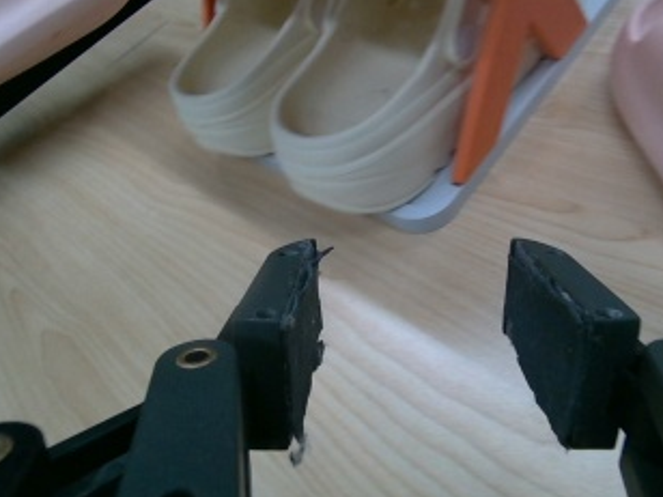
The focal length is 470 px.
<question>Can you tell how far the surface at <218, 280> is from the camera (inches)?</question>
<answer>11.1 in.</answer>
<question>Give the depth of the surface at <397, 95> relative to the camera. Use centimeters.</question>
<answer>21.4 cm.</answer>
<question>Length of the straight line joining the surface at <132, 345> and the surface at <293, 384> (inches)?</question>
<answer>9.1 in.</answer>
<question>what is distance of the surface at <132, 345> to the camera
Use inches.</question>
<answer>10.9 in.</answer>
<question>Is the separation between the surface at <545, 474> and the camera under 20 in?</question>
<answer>Yes.</answer>
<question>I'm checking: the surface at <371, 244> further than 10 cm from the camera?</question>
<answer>Yes.</answer>
